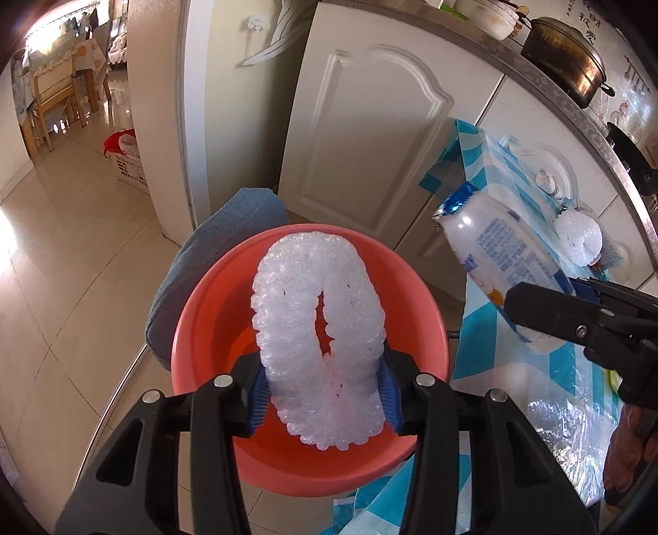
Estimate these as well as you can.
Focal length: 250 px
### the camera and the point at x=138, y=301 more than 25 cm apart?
Yes

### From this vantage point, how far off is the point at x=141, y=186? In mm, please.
Roughly 808 mm.

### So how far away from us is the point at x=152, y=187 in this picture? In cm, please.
The point at x=152, y=187 sits about 55.3 cm away.

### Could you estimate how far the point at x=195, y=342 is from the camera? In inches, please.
Looks like 5.9 in.

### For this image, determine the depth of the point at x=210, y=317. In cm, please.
About 18.8 cm.

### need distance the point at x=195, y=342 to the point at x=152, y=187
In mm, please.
Around 623 mm.

